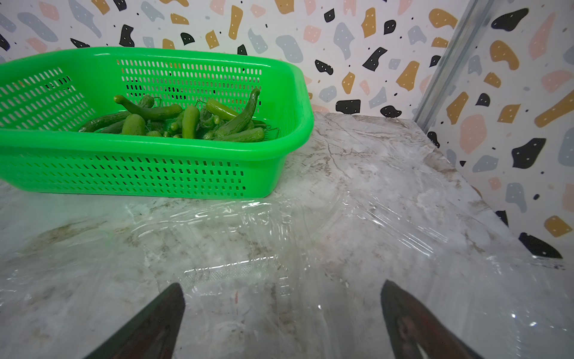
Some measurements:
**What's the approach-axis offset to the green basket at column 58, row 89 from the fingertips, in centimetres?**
Still 24.8 centimetres.

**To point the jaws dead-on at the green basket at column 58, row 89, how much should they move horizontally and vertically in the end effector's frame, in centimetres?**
You'd move 32.7 centimetres left and 6.6 centimetres up.

